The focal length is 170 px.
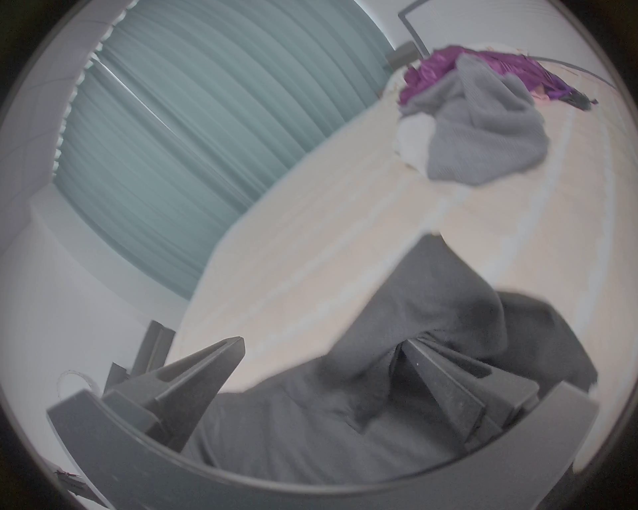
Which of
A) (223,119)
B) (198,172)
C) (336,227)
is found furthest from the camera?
(198,172)

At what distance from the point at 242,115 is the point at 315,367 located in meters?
1.431

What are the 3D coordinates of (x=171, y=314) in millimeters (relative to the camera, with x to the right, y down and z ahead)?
(-1805, 728, 1638)

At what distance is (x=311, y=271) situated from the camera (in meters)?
0.233

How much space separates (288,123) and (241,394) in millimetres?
1403

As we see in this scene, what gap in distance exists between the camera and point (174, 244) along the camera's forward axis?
141.4 cm

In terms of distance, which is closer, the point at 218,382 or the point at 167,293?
the point at 218,382

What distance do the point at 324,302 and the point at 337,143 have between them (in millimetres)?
657

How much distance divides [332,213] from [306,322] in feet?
0.599

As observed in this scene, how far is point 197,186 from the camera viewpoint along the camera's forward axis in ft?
3.784

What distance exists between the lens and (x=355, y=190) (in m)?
0.286

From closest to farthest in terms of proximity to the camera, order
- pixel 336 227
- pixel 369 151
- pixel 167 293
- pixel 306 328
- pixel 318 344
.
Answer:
pixel 318 344 < pixel 306 328 < pixel 336 227 < pixel 369 151 < pixel 167 293

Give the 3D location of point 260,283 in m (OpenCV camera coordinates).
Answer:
(-0.110, 0.052, 0.314)

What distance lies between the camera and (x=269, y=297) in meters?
0.264

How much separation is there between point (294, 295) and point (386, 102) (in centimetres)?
92.7

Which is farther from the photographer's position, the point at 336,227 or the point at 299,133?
the point at 299,133

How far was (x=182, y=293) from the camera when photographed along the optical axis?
1.829 meters

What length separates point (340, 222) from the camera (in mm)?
256

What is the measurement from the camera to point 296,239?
12.51 inches

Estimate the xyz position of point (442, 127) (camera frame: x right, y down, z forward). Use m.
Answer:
(0.149, -0.155, 0.148)

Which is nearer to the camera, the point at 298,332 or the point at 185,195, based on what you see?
the point at 298,332

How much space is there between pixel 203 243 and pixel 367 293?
5.795 ft

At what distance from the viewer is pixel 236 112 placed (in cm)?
90.4
